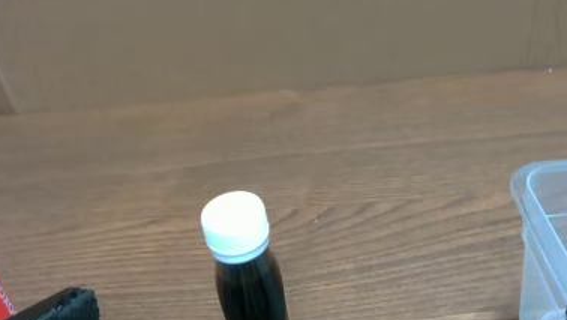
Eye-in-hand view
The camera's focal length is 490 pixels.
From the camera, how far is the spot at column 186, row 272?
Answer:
~361mm
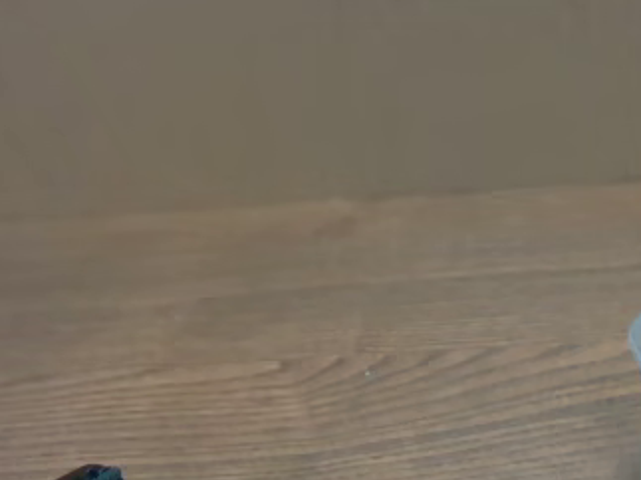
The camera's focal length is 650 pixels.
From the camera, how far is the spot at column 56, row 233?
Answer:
~637mm
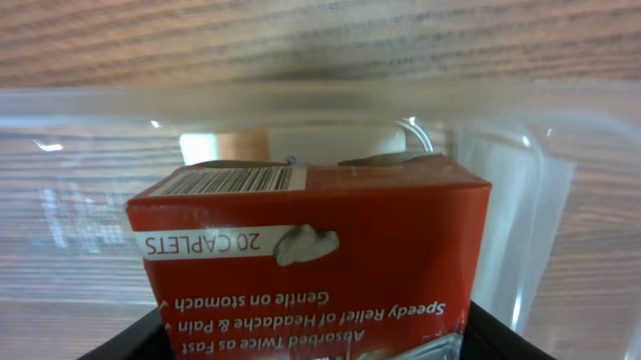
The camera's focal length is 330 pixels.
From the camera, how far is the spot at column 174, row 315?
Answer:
~62mm
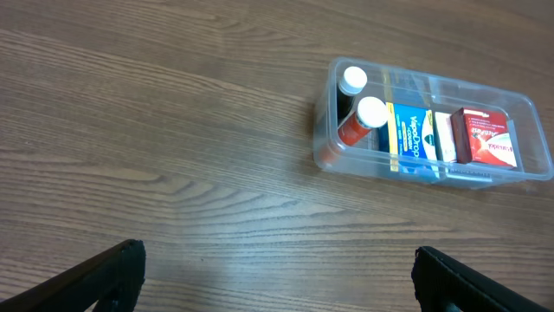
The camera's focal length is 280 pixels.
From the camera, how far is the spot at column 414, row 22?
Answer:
~566mm
